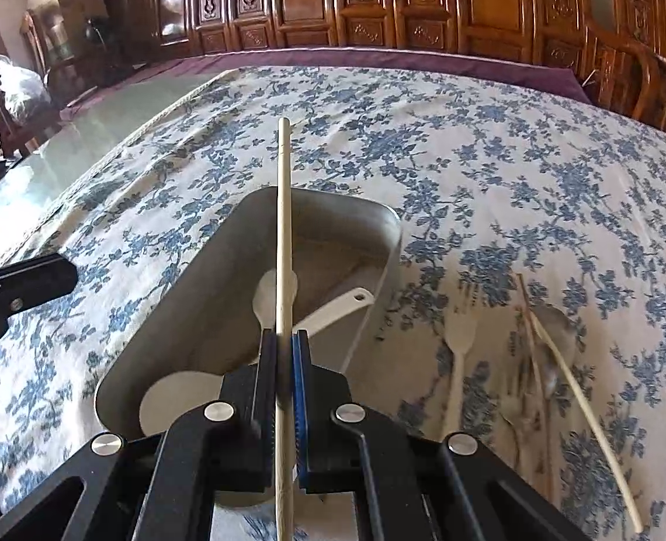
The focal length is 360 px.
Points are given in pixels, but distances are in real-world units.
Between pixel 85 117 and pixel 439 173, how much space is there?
826mm

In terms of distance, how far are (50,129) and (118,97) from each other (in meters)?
0.95

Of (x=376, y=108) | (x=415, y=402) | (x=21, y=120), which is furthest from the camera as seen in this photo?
(x=21, y=120)

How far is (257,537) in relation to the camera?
0.15 metres

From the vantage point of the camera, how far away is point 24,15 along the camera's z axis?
3.166 feet

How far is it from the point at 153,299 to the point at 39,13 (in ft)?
6.62

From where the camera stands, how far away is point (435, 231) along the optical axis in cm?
29.7

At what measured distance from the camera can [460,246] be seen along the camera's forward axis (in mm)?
284

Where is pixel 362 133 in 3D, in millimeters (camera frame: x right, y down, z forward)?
(39, -166, 419)

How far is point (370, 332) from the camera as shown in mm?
205

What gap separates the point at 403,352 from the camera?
0.23 metres

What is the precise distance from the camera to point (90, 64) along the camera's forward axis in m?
1.27

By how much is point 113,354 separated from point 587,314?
36.7cm

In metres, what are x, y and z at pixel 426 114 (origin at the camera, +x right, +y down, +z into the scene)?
(0.132, -0.207, 0.444)

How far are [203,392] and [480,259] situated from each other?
0.732 feet

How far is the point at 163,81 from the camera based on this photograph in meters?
0.74

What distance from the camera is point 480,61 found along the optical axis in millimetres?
922

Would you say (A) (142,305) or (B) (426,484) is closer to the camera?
(B) (426,484)

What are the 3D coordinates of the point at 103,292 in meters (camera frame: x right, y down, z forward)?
(-0.209, 0.022, 0.281)

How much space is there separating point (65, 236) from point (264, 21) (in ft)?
4.16

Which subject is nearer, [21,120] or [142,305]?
[142,305]

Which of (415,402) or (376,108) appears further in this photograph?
(376,108)

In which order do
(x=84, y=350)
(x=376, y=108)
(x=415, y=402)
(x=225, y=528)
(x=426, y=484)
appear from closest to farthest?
1. (x=426, y=484)
2. (x=225, y=528)
3. (x=415, y=402)
4. (x=84, y=350)
5. (x=376, y=108)
